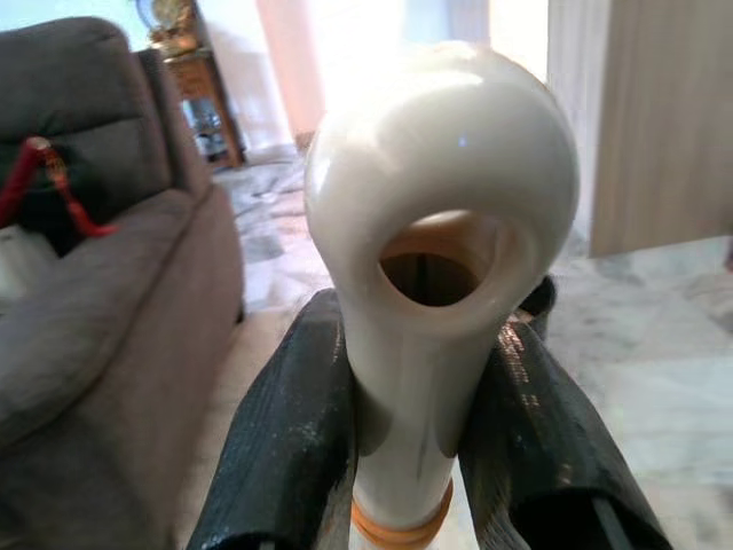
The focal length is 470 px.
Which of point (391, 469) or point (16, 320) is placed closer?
point (391, 469)

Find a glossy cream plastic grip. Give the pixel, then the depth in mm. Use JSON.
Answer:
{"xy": [441, 264], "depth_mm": 64}

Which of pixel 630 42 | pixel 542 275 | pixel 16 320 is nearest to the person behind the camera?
pixel 542 275

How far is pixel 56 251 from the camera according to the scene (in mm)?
950

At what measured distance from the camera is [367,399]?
6.9cm

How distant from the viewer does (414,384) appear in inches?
2.52

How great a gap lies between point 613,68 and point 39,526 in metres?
1.524

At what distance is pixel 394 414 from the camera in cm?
6.9

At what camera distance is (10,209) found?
2.839 ft

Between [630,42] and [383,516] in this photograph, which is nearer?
[383,516]

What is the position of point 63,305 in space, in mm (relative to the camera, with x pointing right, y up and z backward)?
(-538, -56, -810)

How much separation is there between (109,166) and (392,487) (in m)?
1.048

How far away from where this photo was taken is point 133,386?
2.682 ft

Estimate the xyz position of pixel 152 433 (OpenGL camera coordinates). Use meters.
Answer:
(-0.393, -0.288, -0.833)

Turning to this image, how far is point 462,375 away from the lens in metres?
0.064

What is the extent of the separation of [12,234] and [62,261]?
0.134m

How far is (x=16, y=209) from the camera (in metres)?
0.874

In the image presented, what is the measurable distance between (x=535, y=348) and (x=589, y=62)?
1.385 meters
